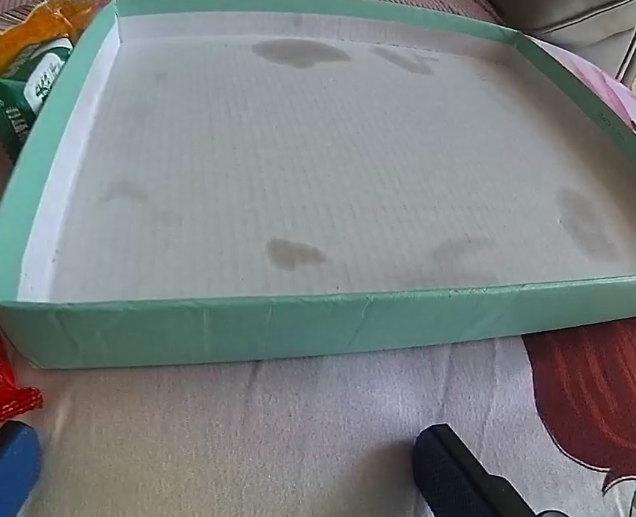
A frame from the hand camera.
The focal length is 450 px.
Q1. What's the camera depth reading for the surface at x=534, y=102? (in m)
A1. roughly 0.263 metres

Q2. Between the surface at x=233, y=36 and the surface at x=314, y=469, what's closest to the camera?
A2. the surface at x=314, y=469

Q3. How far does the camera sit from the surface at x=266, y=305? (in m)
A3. roughly 0.091 metres

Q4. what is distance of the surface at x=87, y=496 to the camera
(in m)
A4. roughly 0.082 metres

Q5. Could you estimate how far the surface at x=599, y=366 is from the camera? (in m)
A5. roughly 0.133 metres

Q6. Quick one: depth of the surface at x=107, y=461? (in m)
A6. roughly 0.089 metres

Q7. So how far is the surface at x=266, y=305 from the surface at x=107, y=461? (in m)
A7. roughly 0.054 metres

